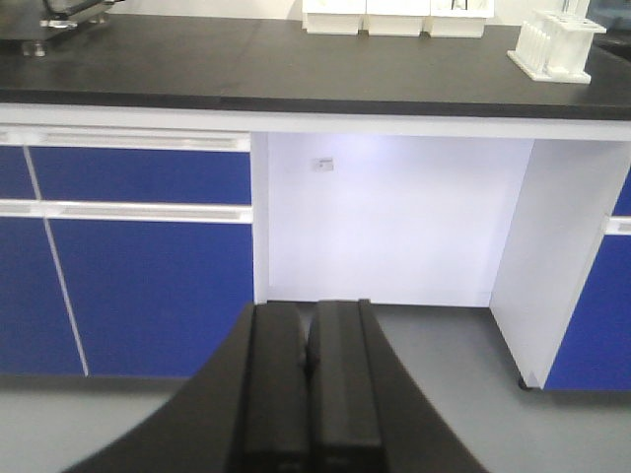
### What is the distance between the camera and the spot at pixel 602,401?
The camera is 45.1 in from the spot at pixel 602,401.

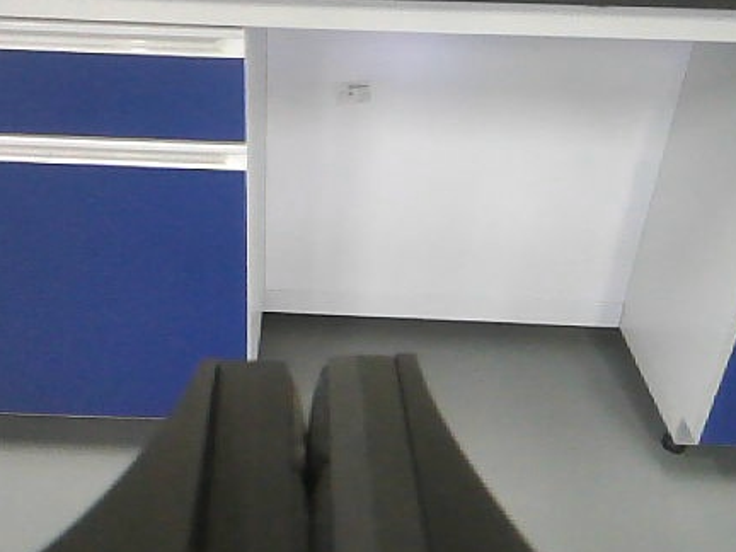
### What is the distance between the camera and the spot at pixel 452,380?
The camera is 55.8 in from the spot at pixel 452,380.

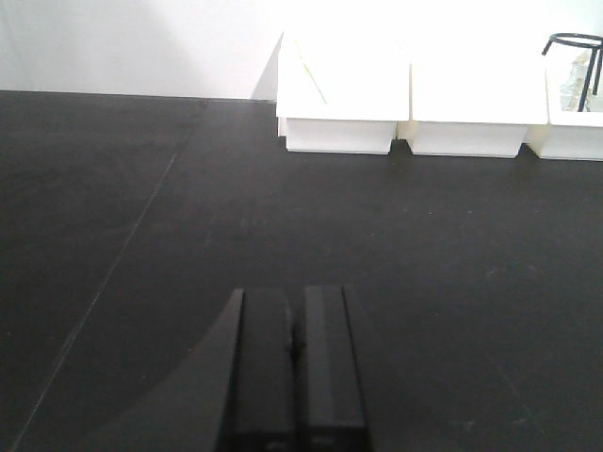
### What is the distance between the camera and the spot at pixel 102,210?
The camera is 17.6 in from the spot at pixel 102,210.

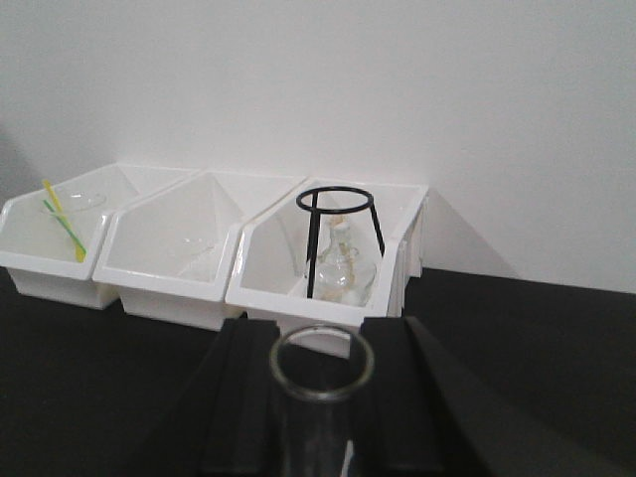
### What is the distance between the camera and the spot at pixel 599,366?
The camera is 17.5 in from the spot at pixel 599,366.

